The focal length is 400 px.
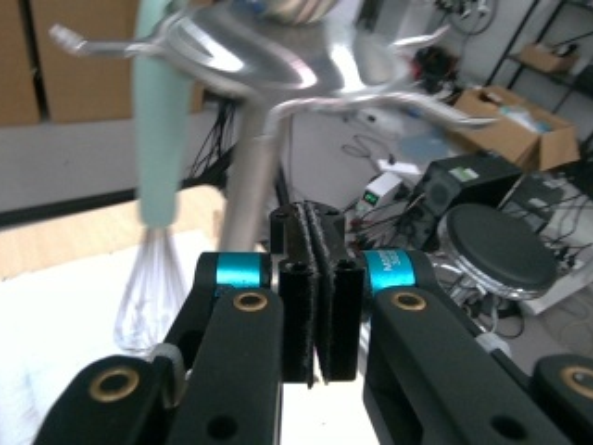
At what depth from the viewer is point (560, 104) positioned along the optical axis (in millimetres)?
2630

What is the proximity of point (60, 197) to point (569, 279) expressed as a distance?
6.489 ft

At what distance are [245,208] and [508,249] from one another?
111.2 centimetres

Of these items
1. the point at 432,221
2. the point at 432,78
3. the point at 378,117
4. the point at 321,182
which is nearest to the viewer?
the point at 432,221

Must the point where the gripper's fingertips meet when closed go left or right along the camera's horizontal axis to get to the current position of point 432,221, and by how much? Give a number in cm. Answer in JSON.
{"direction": "right", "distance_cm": 51.9}

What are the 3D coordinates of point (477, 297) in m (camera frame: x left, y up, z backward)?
(-0.601, -0.252, -1.402)

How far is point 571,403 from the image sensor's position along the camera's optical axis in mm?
52

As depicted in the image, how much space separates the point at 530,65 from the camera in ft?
8.711

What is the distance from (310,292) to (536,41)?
3238 millimetres

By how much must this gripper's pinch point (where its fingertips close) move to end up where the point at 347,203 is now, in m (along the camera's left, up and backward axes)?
(-0.220, 0.094, -1.684)

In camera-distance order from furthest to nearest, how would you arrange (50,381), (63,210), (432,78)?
(432,78), (63,210), (50,381)

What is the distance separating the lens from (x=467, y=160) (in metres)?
1.602

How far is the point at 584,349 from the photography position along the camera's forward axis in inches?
60.24

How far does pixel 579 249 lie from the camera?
1.985 metres

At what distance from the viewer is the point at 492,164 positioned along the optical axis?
162.4 centimetres

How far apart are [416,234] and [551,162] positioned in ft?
3.777

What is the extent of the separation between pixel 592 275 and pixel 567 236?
29.7 centimetres

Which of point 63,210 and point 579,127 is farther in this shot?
point 579,127

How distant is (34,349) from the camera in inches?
15.85

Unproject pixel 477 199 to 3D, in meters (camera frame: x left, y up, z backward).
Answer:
(-0.668, 0.087, -1.559)

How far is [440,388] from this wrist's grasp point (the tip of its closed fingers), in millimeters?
64

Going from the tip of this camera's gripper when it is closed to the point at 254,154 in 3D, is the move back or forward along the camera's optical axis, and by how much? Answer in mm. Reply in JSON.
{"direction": "forward", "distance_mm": 36}

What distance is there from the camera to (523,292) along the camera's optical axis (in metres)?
1.043

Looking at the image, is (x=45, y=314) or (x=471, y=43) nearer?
(x=45, y=314)

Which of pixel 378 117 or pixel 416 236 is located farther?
pixel 378 117

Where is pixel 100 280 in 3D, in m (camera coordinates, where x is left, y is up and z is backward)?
(0.245, -0.073, -0.484)

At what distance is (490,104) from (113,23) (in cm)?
198.1
